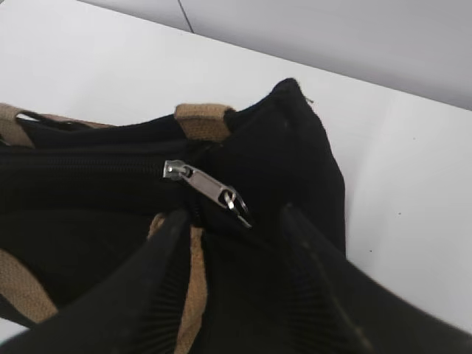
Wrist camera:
Prompt: I need to line up with the bag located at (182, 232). How far sideways? Answer in a sentence.
Response: The side-to-side move that centers the gripper on the bag is 0.015 m to the left.

Prompt: I'd like to know the vertical offset, gripper frame, from my fingers' line to the bag. Answer in a sentence.
Response: Relative to where the jaws point in the wrist view, the bag is 0.012 m up.

